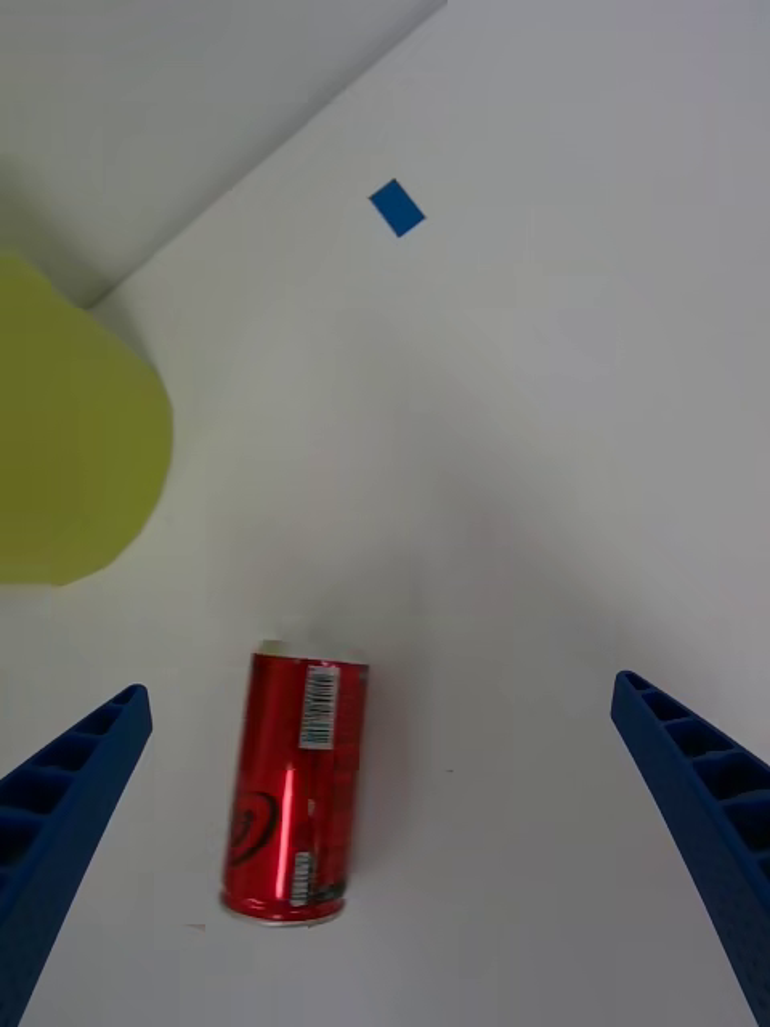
How wide do my fingers need to spread to hold the can, in millimeters?
50 mm

How long is the can in actual size, in millimeters?
100 mm

In this picture, how far from the camera is the can, in millimeters?
246 mm

